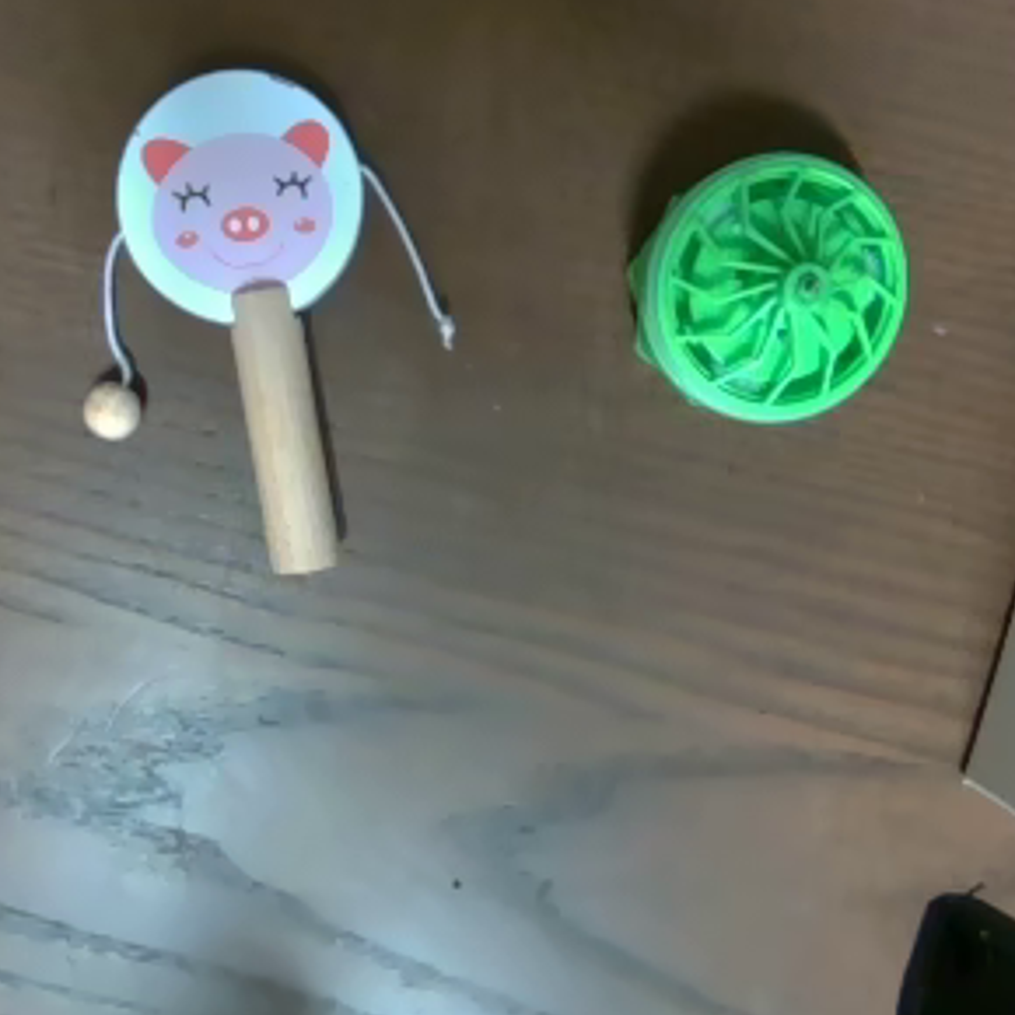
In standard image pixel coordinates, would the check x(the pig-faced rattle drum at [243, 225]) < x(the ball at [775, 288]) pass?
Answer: Yes
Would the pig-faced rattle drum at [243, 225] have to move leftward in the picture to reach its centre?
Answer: No
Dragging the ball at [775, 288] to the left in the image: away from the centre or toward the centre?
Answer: Toward the centre
